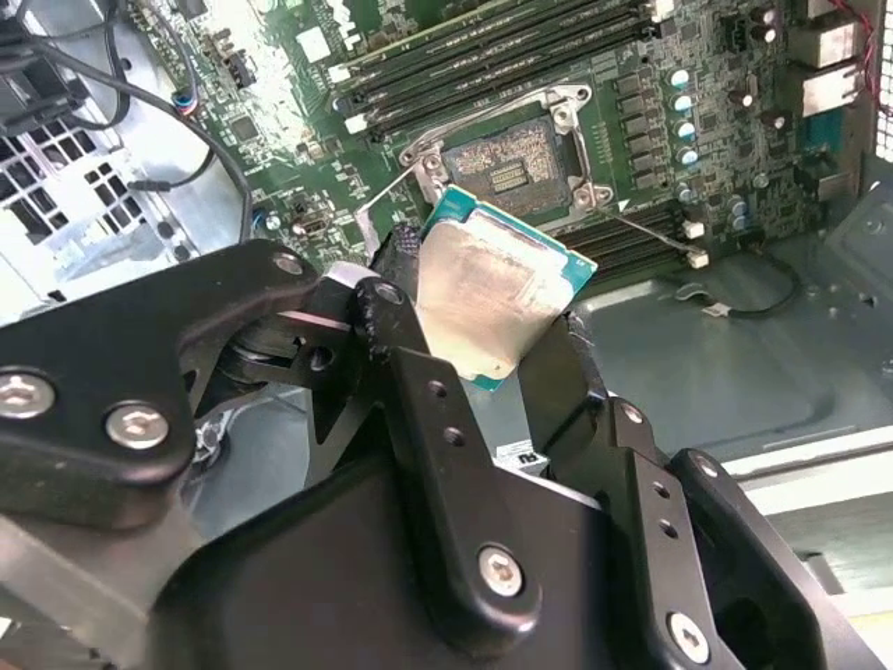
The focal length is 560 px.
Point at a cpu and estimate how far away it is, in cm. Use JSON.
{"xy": [491, 286], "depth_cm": 14.3}
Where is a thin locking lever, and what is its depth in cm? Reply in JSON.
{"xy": [380, 193], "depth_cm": 30.6}
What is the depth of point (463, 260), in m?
0.14
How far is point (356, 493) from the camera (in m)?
0.07
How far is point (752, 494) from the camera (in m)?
0.22
